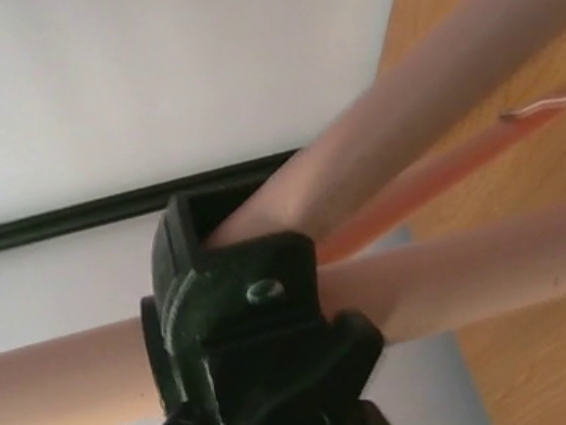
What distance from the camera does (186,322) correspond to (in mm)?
94

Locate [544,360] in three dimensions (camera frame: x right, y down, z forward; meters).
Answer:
(0.222, 0.126, 0.528)

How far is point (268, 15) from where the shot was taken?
24.84 inches

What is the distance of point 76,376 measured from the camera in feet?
0.38

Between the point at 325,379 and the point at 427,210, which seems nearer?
the point at 325,379

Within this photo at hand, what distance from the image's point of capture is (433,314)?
4.81 inches

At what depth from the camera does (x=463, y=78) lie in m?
0.10

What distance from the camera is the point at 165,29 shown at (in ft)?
1.98

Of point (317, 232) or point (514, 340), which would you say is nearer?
point (317, 232)

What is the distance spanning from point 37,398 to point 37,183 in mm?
711

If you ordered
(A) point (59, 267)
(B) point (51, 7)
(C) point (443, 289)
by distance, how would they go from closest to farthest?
(C) point (443, 289) → (B) point (51, 7) → (A) point (59, 267)

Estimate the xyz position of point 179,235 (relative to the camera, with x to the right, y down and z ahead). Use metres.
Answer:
(-0.016, 0.004, 0.096)

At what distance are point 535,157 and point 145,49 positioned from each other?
383mm

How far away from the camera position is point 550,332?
50.7cm

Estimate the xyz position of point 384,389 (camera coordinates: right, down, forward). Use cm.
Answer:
(12.7, 22.1, 77.7)

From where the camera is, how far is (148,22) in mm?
591

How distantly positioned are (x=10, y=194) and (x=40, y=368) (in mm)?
724

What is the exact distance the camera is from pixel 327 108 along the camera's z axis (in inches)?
32.11

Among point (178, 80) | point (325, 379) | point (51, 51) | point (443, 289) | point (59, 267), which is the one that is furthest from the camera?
point (59, 267)

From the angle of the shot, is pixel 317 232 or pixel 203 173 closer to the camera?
pixel 317 232

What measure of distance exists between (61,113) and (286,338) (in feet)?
2.08

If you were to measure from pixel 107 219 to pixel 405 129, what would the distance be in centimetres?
80.7

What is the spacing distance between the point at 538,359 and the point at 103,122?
51.0cm
